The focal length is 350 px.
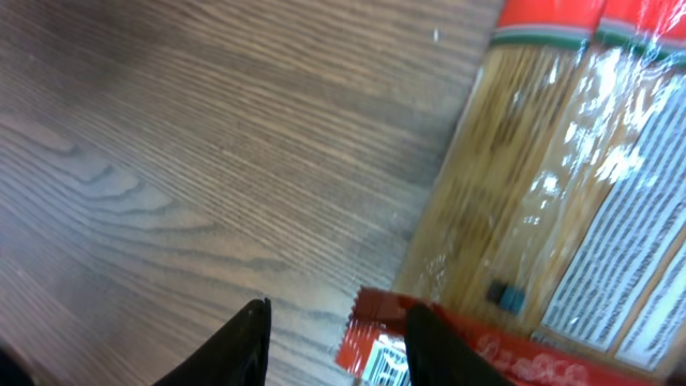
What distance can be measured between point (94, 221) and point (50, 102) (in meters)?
0.094

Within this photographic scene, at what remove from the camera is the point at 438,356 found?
6.6 centimetres

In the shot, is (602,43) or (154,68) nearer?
(602,43)

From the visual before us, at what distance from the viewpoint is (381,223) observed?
15.6 centimetres

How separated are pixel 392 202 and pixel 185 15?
0.509 feet

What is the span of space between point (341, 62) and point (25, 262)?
11.93 inches

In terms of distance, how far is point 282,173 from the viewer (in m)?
0.175

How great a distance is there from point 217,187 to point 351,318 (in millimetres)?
121

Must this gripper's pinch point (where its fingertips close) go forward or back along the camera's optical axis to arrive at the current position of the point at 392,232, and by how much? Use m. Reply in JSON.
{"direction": "forward", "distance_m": 0.060}

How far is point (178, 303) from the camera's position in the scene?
0.693 ft

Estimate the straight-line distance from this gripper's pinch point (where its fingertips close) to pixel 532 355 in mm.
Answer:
57

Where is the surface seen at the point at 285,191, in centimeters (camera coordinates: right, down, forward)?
(-2.7, 0.0, 17.5)

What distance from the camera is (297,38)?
16.6 cm

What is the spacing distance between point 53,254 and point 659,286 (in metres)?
0.348

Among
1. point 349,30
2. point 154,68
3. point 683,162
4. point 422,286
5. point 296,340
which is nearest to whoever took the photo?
point 683,162

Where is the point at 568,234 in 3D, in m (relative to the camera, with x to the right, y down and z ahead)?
(0.065, 0.012, 0.098)

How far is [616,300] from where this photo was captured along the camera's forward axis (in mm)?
96

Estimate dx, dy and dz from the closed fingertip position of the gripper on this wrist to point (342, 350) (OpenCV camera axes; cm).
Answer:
(0.1, 1.4, 1.1)

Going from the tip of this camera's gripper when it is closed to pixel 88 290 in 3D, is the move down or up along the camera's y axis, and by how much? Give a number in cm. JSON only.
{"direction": "down", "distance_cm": 3.6}

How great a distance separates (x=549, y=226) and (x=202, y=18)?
0.193 meters

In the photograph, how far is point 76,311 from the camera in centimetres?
25.5

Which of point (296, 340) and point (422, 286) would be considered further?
point (296, 340)

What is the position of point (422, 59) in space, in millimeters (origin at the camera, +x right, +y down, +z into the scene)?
(34, -55, 144)

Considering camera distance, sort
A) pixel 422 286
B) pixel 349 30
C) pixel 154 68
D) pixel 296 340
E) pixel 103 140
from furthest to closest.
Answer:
pixel 103 140 > pixel 154 68 > pixel 296 340 > pixel 349 30 > pixel 422 286

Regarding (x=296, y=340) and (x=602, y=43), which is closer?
(x=602, y=43)

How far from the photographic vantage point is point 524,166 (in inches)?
4.06

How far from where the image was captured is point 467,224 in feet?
0.373
